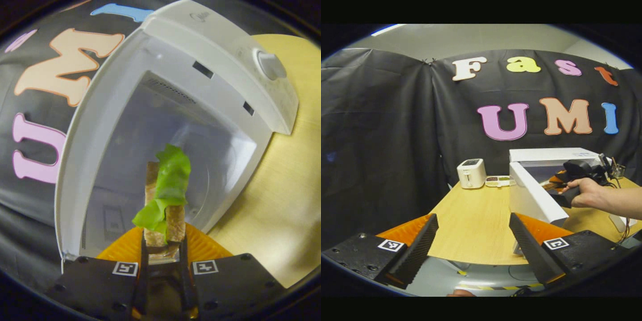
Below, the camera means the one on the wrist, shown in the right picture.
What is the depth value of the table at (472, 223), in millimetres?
499 mm from the camera.
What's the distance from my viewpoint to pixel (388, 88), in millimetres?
548 mm from the camera.
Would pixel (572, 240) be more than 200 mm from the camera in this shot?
no
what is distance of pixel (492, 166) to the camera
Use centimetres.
About 94.8 cm.
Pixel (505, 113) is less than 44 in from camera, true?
yes
